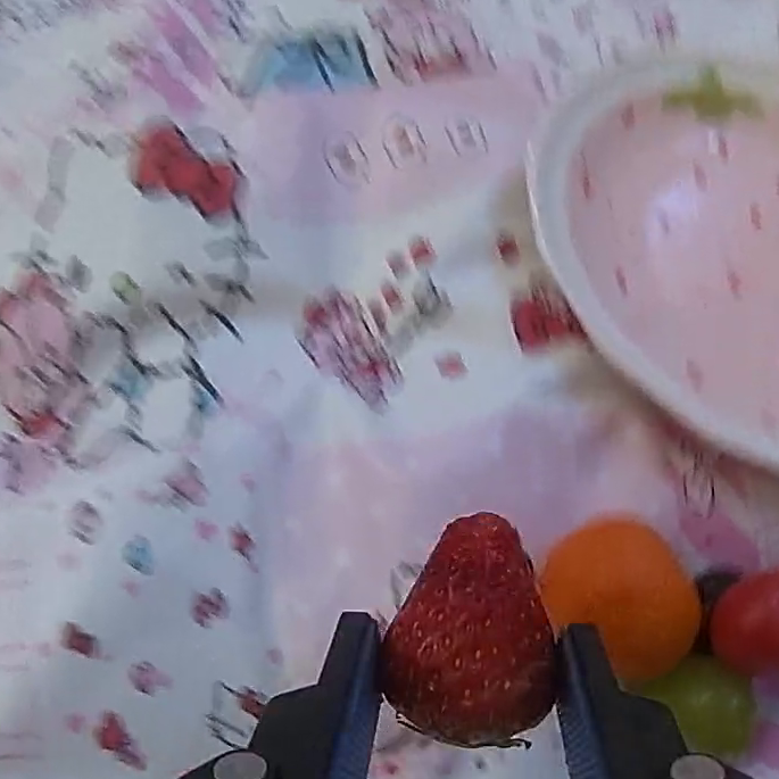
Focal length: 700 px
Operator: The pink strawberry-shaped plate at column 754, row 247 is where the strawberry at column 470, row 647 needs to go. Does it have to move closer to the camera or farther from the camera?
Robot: farther
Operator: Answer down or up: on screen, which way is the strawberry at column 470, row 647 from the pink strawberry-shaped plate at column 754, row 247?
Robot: down
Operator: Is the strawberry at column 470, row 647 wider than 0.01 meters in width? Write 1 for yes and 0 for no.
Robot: 1
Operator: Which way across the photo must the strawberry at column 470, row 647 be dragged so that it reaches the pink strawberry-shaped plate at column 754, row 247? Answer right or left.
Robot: right
